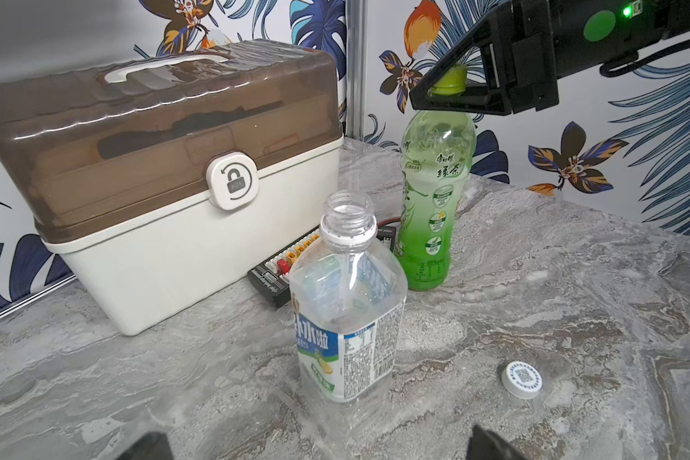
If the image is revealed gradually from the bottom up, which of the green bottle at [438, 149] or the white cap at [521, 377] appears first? The white cap
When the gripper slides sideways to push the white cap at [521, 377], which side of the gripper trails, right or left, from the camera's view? Left
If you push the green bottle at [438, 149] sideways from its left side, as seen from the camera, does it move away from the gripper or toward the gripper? Away from the gripper
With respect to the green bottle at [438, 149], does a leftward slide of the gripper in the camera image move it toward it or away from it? Away from it
